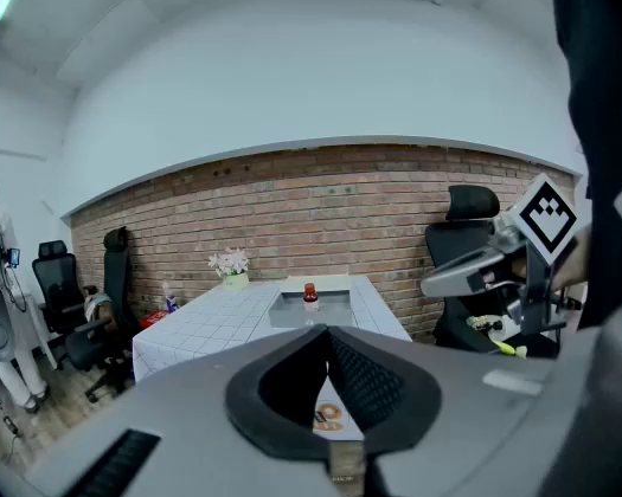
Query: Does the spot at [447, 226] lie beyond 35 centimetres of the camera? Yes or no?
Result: Yes
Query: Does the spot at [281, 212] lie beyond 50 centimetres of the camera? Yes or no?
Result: Yes
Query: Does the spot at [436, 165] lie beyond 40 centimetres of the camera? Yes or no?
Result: Yes
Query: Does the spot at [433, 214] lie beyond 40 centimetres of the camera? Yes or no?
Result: Yes
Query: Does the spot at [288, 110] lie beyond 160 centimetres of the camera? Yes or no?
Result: No
